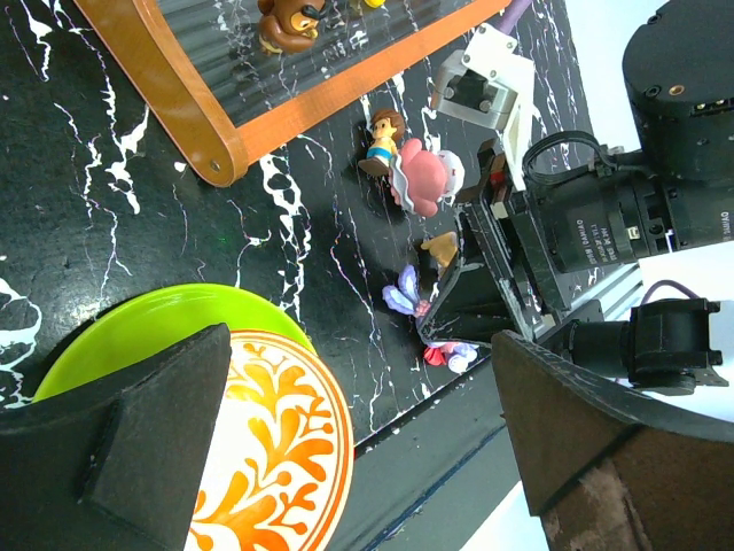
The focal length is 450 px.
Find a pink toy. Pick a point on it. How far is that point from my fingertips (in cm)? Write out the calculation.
Where the fingertips would meet: at (362, 337), depth ≈ 14.9 cm
Pink toy: at (424, 177), depth ≈ 33.2 cm
Ahead = object depth - fingertip depth = 33.2 - 14.9 = 18.3 cm
Right of the fingertips ≈ 4.4 cm
Down from the fingertips ≈ -9.5 cm
Total distance = √(ahead² + right² + down²) = √(18.3² + 4.4² + (-9.5)²) = 21.1 cm
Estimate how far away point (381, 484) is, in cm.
30.9
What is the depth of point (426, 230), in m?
0.375
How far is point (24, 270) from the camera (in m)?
0.190
